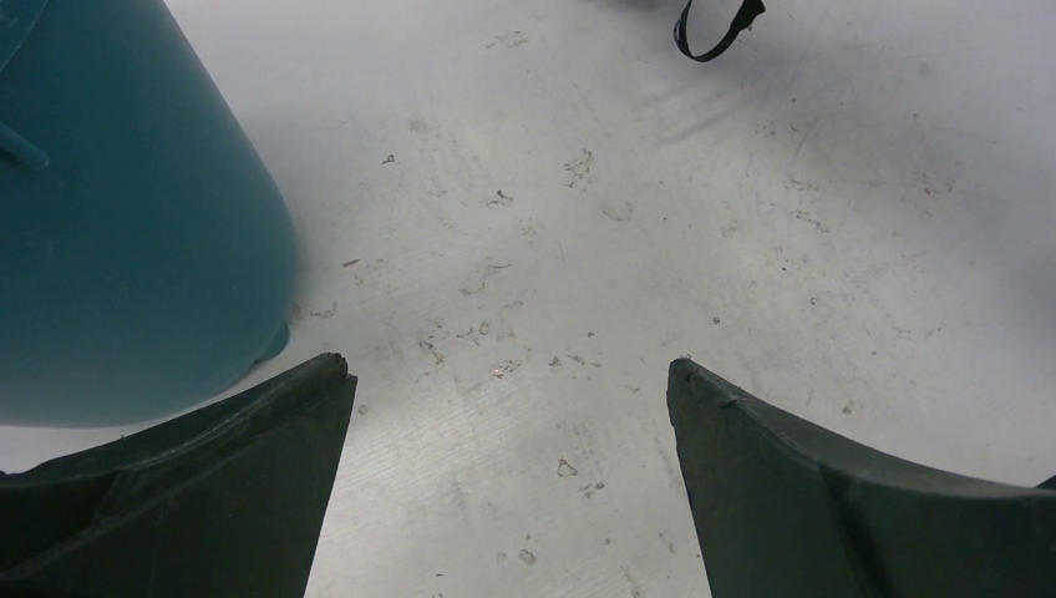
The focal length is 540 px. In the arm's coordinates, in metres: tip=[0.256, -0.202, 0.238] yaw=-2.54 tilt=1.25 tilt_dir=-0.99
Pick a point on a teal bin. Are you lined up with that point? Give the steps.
Teal bin: pixel (148, 264)
Going straight down, the gripper lands at: (501, 449)
Error right in the image ≈ -0.149 m
Error up in the image ≈ 0.055 m
Image right, in the arm's axes = (cos(yaw), sin(yaw)) = (cos(-2.54), sin(-2.54)) = (-0.824, -0.566)
Image up, in the arm's axes = (-sin(yaw), cos(yaw)) = (0.566, -0.824)
Move = error right × image right + error up × image up = -0.149 × (-0.824, -0.566) + 0.055 × (0.566, -0.824) = (0.154, 0.039) m
New position = tip + move = (0.256, -0.202) + (0.154, 0.039) = (0.410, -0.163) m
Length of the move = √(0.154² + 0.039²) = 0.159 m
Lined up (within 0.02 m)? 0.159 ≥ 0.02, so no
